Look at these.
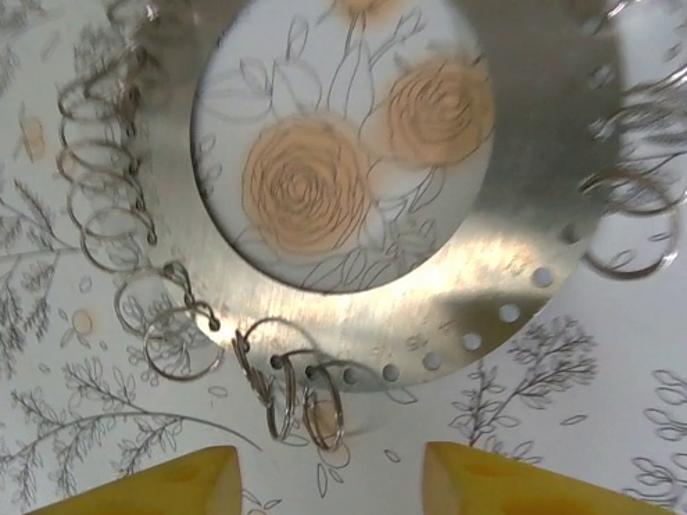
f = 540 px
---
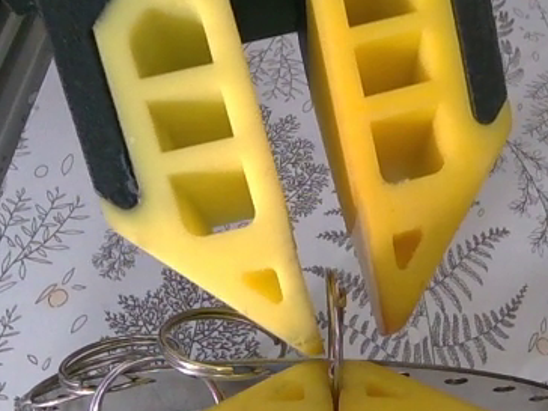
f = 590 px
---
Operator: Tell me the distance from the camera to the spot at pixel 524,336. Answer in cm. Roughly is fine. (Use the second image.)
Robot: The spot at pixel 524,336 lies at roughly 25 cm from the camera.
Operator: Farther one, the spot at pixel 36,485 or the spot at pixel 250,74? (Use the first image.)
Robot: Comparing the spot at pixel 36,485 with the spot at pixel 250,74, the object at greater depth is the spot at pixel 36,485.
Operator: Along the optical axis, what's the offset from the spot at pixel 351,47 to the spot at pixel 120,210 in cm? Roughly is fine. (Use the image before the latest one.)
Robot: Along the optical axis, the spot at pixel 120,210 is offset behind the spot at pixel 351,47 by 3 cm.
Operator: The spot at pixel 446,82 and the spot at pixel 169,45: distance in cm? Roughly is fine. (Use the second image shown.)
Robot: Straight-line distance, the spot at pixel 446,82 to the spot at pixel 169,45: 4 cm.
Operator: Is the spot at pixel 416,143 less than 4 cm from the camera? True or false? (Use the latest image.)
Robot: False.
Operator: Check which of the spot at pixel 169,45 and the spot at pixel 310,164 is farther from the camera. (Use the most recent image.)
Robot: Of the spot at pixel 169,45 and the spot at pixel 310,164, the one farther from the camera is the spot at pixel 310,164.
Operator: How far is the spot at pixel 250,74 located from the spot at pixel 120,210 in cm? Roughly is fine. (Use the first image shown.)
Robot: The real-world distance between the spot at pixel 250,74 and the spot at pixel 120,210 is approximately 6 cm.
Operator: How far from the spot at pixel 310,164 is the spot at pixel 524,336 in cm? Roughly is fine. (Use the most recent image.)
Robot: As the crow flies, the spot at pixel 524,336 to the spot at pixel 310,164 is 12 cm.
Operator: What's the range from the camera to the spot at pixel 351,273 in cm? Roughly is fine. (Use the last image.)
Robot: From where the picture was taken, the spot at pixel 351,273 is about 26 cm away.
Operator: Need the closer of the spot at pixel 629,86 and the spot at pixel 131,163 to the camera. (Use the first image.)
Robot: In the comparison between the spot at pixel 629,86 and the spot at pixel 131,163, the closer to the camera is the spot at pixel 629,86.
